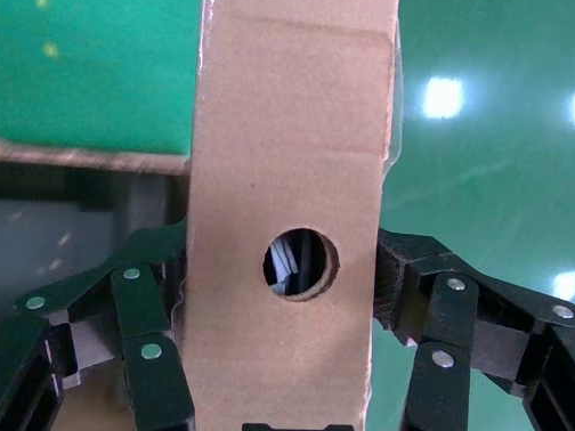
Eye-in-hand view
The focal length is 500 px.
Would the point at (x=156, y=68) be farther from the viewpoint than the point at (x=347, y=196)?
Yes
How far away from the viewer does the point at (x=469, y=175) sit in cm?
74.9
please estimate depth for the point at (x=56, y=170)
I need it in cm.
55.1
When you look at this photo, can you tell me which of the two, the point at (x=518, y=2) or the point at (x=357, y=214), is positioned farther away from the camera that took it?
point at (x=518, y=2)
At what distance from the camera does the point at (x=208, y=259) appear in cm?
12.5
